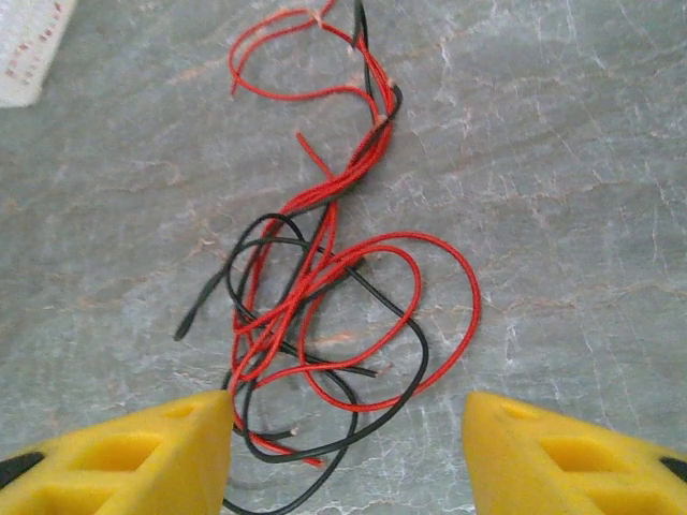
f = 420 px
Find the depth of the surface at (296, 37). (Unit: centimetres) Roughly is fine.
32cm
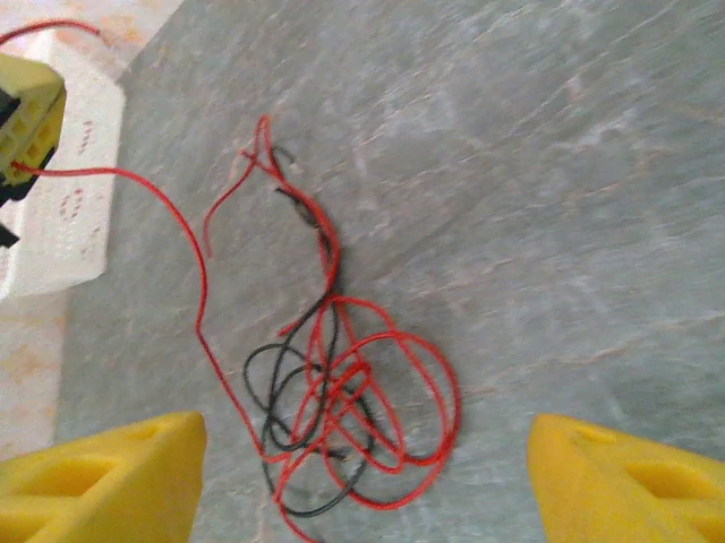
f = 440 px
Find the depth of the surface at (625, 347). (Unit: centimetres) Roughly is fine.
18cm
